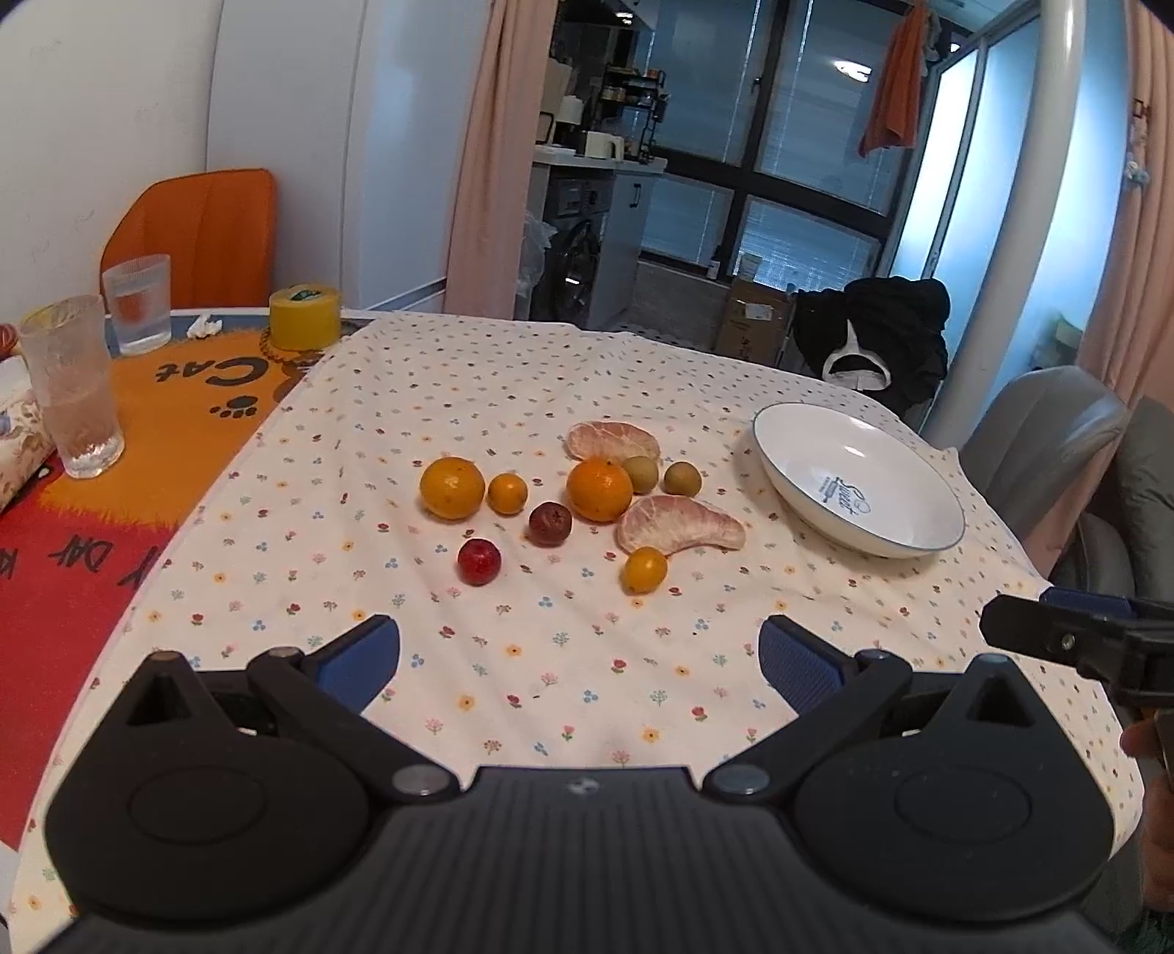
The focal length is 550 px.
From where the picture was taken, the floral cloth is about 259 mm away.
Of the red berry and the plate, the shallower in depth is the red berry.
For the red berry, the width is 25 mm.
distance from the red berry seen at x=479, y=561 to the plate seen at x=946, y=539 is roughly 354 mm
